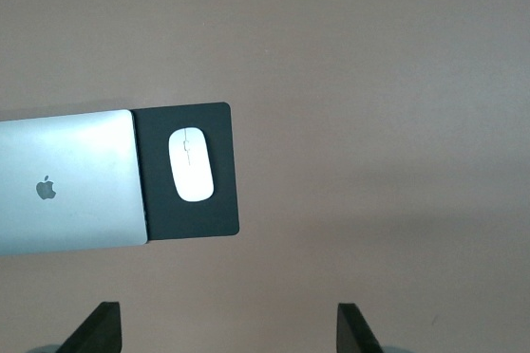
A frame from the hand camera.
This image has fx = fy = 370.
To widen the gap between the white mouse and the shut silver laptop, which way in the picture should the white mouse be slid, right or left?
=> right
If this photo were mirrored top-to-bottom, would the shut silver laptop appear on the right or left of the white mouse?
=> left
